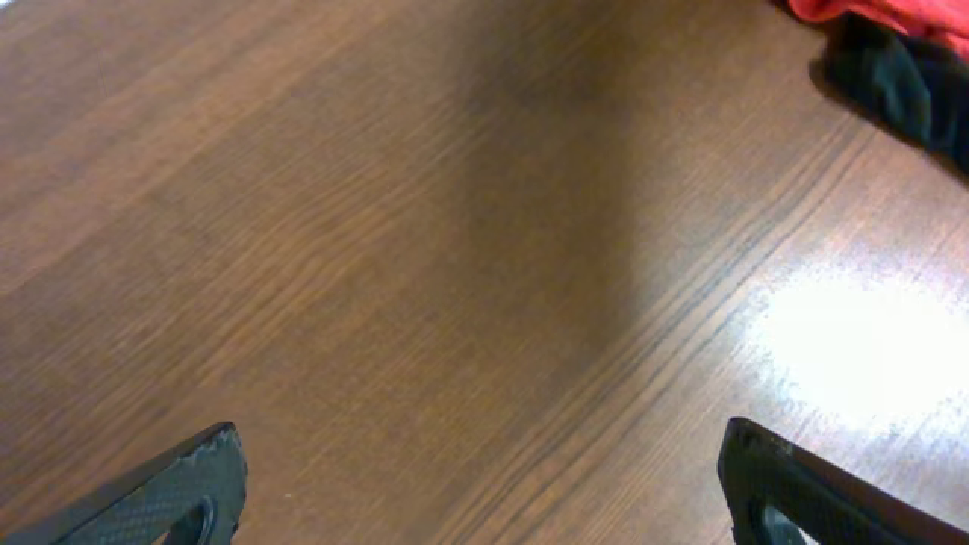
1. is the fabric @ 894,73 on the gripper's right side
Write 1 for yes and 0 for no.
1
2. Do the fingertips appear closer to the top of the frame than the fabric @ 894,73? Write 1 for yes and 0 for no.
0.
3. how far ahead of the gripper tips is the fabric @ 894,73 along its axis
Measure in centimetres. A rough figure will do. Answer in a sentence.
Only counting the approach direction, the fabric @ 894,73 is forward of the fingertip plane by 26cm.
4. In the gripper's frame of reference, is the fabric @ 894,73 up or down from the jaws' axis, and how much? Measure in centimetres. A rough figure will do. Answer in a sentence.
The up/down move of the end effector in its own frame that lines it up with the fabric @ 894,73 is 5cm up.
